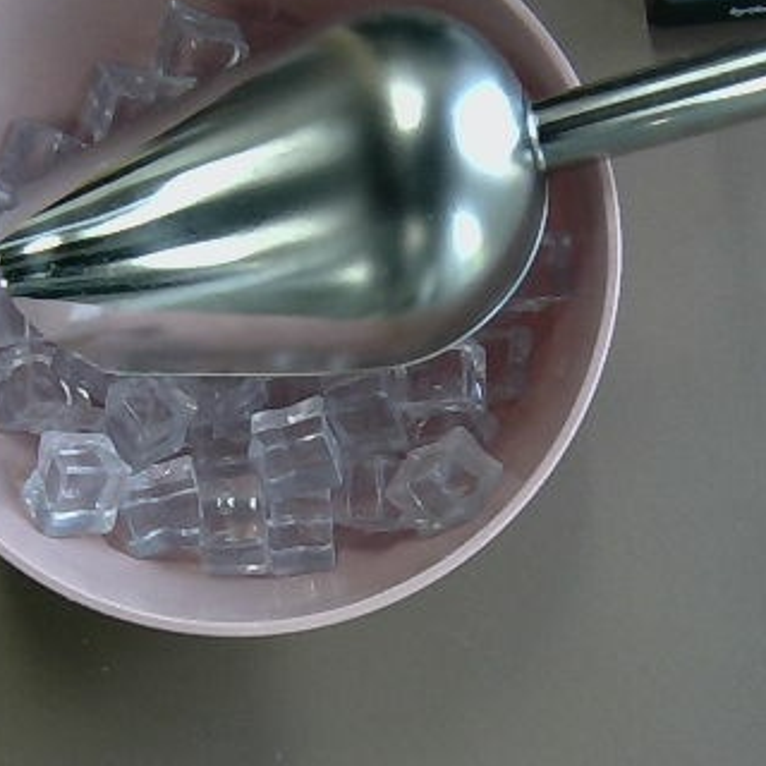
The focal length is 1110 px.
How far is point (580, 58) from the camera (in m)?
0.392
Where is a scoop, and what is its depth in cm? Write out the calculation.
Location: (336, 207)
Opposite edges: (401, 11), (533, 255)
Span in pixels = √((533 − 401)² + (255 − 11)²) = 277 px
True span ≈ 7.0 cm
Distance from the camera = focal length × true span / span in pixels = 1110 × 7.0 / 277 = 28.1 cm
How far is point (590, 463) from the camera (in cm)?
38.4
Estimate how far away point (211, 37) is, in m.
0.333
